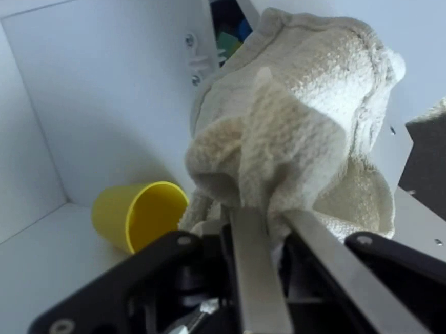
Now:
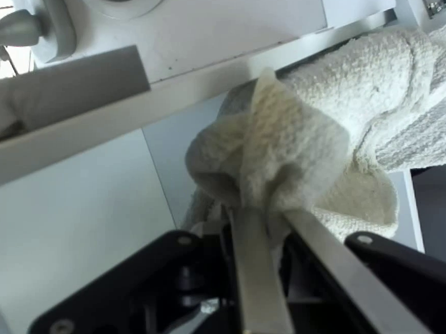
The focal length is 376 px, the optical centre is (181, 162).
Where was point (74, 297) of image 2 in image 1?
on the gripper
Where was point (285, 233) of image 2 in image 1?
on the gripper
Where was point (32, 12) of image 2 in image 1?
out of view
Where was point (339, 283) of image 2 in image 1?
on the gripper
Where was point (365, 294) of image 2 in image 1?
on the gripper
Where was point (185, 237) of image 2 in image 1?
on the gripper
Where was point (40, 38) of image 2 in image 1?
out of view
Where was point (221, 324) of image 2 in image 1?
on the gripper
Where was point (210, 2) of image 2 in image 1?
out of view
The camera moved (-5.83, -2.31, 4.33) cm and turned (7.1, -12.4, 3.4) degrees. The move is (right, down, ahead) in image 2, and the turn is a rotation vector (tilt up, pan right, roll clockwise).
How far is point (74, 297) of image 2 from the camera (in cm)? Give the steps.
Match in image 1: it moves with the camera, so can't triangulate
Estimated depth ≈ 9.2 cm
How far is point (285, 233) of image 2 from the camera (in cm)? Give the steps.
Match in image 1: it moves with the camera, so can't triangulate
Estimated depth ≈ 11.9 cm
